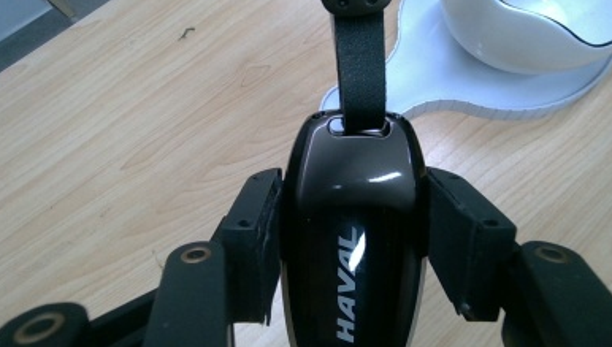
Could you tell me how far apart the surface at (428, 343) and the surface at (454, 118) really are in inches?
6.5
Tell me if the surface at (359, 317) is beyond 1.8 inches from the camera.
Yes.
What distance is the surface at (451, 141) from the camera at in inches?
10.2
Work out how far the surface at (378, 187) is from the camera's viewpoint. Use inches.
3.6
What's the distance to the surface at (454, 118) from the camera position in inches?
10.5
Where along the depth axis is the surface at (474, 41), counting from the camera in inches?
8.9
